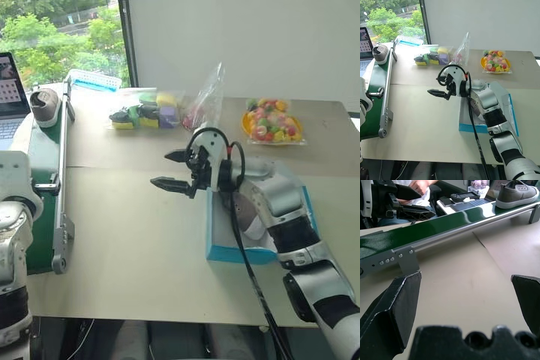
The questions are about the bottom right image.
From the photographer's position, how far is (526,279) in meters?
0.083

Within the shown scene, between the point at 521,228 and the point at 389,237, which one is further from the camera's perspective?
the point at 521,228

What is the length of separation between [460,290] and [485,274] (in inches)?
2.98

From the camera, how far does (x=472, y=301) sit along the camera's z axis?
283 millimetres

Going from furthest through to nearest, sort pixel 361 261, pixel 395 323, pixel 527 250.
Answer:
pixel 527 250 → pixel 361 261 → pixel 395 323

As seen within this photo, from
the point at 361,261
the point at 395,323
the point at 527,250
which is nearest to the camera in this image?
the point at 395,323

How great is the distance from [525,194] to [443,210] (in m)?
0.532

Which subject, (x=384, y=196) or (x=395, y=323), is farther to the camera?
(x=384, y=196)

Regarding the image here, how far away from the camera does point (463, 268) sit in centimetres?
35.5

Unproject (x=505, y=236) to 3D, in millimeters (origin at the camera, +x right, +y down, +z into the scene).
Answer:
(176, -106, 455)

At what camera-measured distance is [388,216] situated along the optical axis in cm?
32.1

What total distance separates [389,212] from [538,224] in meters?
0.472

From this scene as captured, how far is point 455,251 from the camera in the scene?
0.408 m

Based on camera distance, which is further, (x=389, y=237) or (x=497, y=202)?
(x=497, y=202)

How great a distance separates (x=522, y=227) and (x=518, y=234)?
0.181 ft

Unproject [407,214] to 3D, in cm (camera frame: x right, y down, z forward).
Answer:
(-9.8, -12.7, 34.3)

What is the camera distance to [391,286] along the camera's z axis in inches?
2.80

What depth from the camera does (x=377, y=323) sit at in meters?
0.058

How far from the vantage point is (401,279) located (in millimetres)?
77

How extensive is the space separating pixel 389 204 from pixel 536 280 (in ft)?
1.046

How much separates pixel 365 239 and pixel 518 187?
0.446 metres

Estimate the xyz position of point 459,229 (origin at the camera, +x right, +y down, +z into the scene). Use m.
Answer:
(0.025, -0.100, 0.362)

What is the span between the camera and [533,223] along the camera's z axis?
1.652ft
